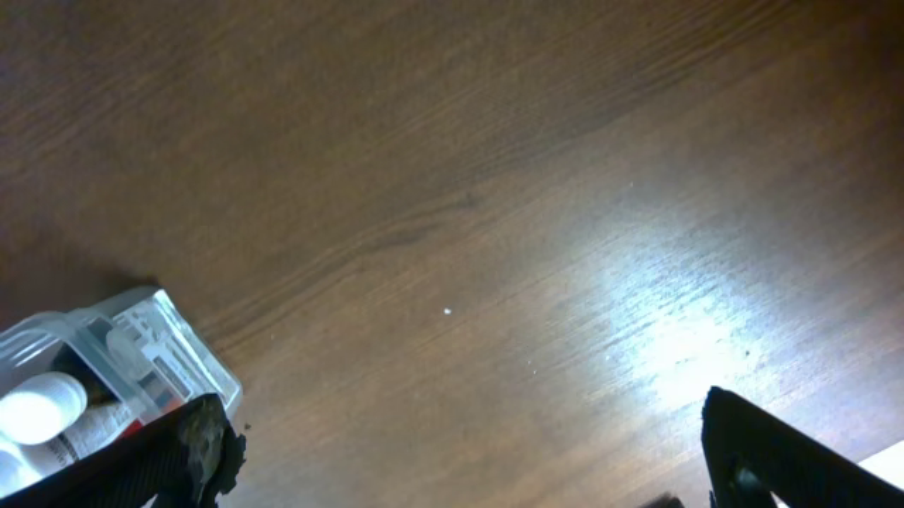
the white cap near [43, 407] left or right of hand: Left
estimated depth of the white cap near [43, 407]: 8.7 in
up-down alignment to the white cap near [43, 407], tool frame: Down by 3.5 in
